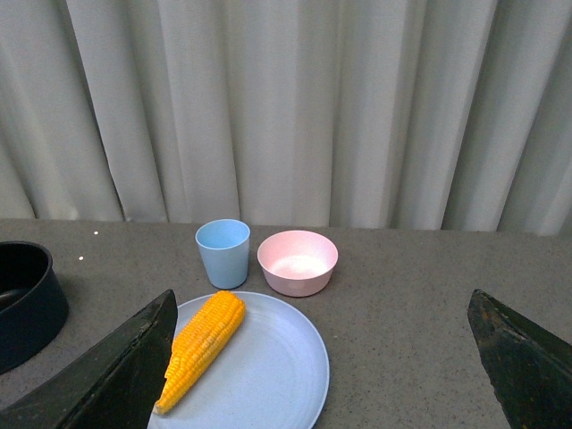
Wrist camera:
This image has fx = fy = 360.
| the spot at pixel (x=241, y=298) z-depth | 468 mm |
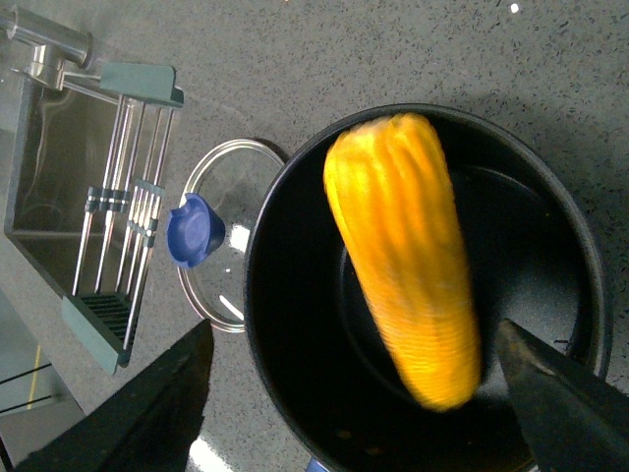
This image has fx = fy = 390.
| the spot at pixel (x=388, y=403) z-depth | 223 mm |
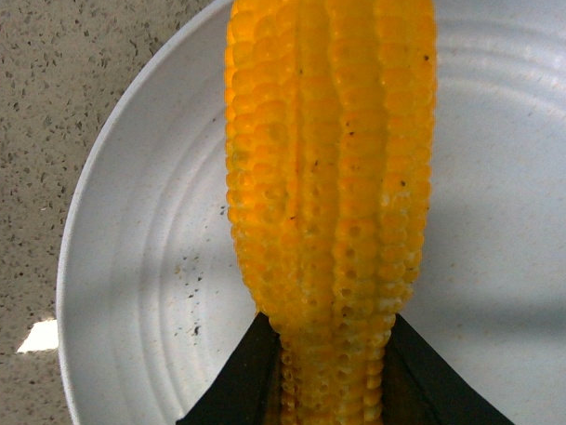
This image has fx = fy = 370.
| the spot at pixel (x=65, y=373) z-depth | 112 mm |
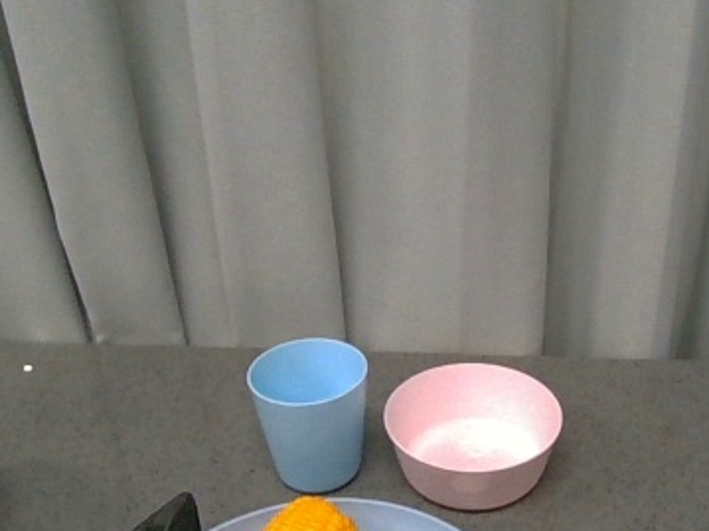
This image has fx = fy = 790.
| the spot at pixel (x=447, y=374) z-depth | 560 mm |
